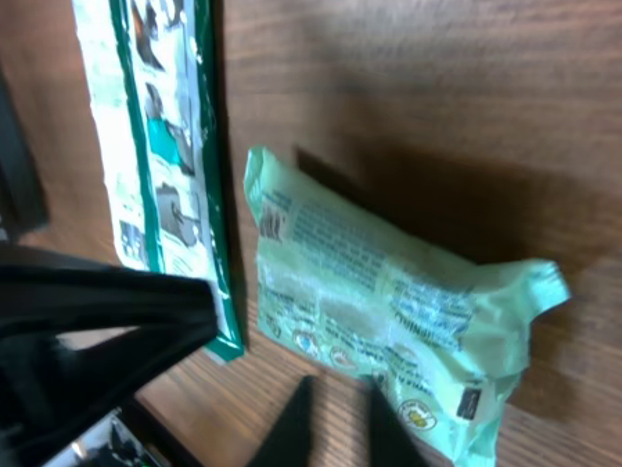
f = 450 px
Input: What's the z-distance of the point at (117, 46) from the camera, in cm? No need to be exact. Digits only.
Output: 25
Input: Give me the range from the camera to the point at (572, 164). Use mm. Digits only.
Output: 109
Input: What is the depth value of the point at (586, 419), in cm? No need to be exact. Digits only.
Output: 13
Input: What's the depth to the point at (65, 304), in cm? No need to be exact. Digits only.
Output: 14
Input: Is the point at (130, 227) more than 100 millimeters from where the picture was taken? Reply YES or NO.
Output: YES
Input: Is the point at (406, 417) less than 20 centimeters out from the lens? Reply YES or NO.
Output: YES
